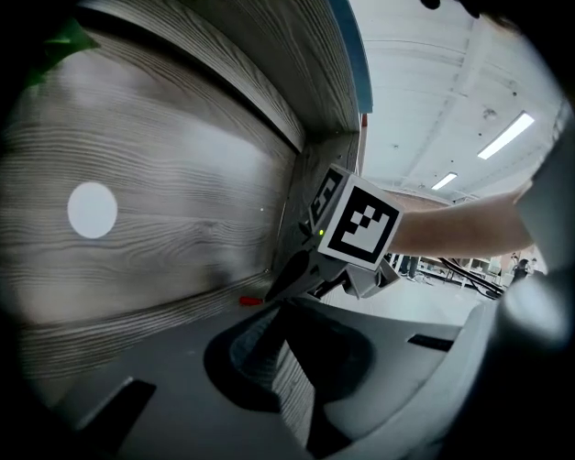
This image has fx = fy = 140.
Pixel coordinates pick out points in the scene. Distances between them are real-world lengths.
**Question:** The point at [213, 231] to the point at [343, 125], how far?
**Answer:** 29.3 cm

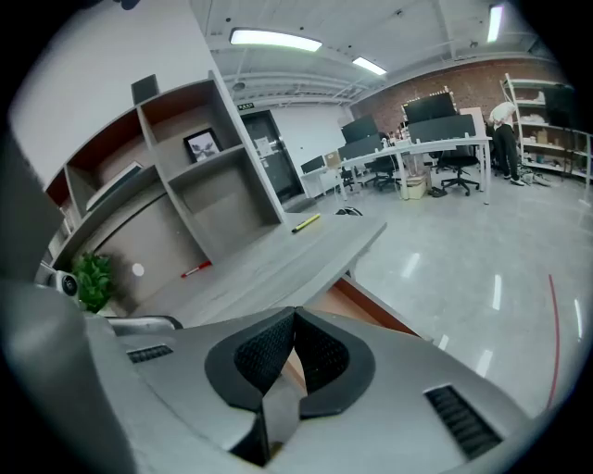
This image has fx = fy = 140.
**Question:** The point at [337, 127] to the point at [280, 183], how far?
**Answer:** 269.4 cm

